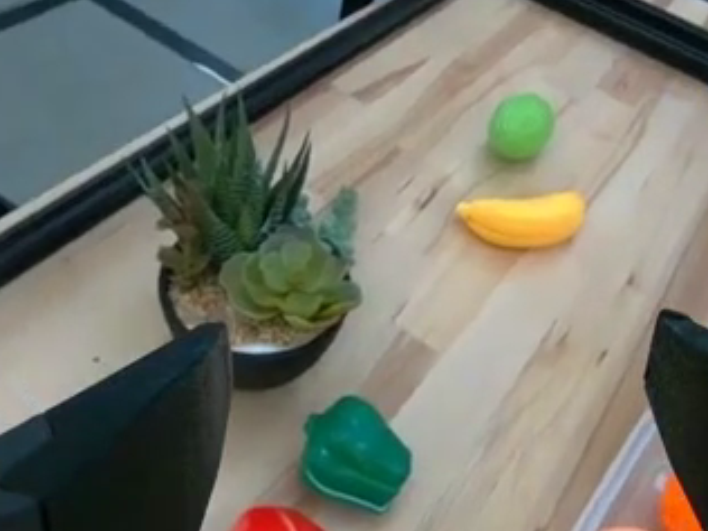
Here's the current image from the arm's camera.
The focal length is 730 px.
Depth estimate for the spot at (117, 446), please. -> I'd say 7.1 centimeters.
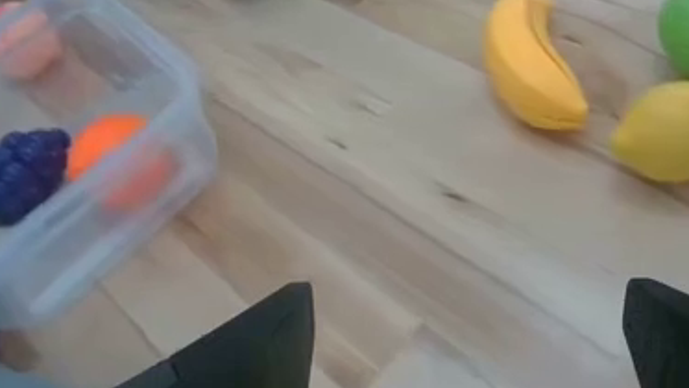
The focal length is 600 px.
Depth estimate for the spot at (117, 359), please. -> I'd say 30.2 centimeters.
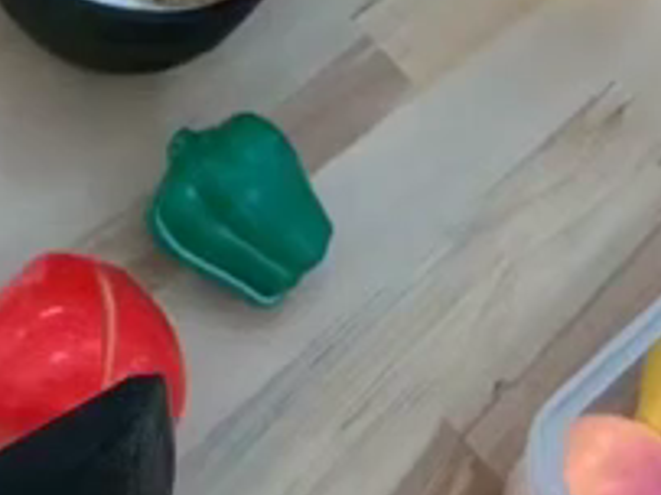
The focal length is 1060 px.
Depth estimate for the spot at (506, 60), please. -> I'd say 41.3 centimeters.
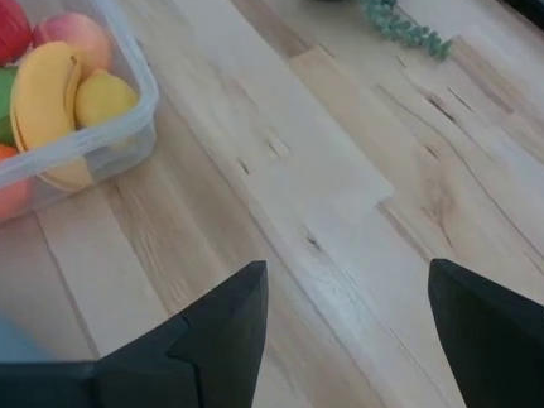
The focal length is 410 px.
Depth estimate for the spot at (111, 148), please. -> I'd say 27.3 centimeters.
